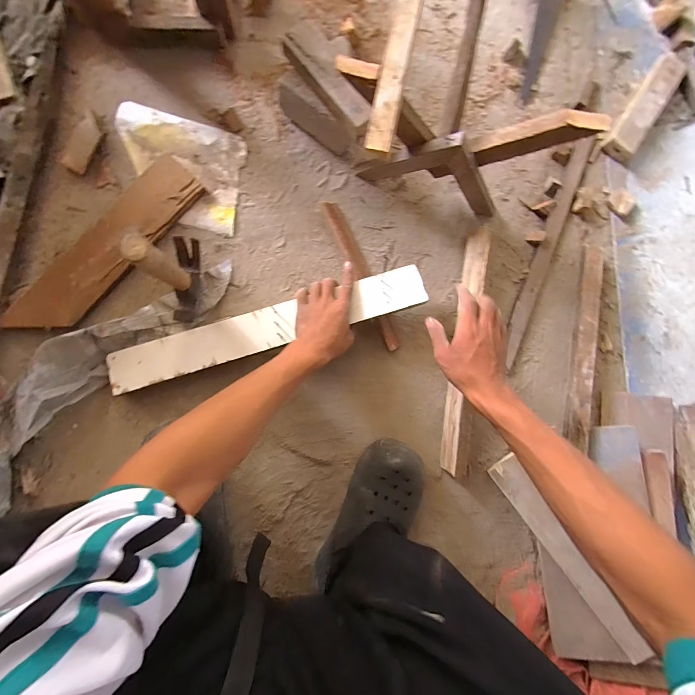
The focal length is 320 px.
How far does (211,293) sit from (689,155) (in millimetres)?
958

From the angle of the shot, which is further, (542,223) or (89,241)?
(542,223)

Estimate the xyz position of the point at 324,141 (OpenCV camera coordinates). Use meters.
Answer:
(-0.040, -0.360, 0.560)

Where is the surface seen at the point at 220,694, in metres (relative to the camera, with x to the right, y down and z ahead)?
(-0.106, 0.289, 0.267)

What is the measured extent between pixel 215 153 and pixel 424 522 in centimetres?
73.6

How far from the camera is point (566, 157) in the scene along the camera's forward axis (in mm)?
612

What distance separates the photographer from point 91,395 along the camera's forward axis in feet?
1.642

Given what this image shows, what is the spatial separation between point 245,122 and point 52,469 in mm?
644

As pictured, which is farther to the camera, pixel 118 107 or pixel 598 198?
pixel 598 198

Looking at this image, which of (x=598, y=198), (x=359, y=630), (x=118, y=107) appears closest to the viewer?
(x=359, y=630)

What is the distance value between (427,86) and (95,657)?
0.824m

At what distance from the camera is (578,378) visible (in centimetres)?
55.2

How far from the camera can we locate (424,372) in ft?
1.889

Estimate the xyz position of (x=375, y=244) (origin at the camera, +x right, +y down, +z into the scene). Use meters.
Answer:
(0.050, -0.185, 0.574)

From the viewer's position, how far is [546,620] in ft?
1.866

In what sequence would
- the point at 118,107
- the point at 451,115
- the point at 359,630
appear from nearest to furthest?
the point at 359,630, the point at 451,115, the point at 118,107

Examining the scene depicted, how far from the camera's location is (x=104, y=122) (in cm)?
52.2

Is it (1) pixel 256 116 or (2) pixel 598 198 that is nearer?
(1) pixel 256 116

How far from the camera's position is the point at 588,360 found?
0.558 meters

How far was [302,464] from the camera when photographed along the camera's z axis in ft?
1.783

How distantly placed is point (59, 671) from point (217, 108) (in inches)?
27.28

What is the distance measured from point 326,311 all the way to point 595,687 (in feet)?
2.673

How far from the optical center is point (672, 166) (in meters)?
0.636
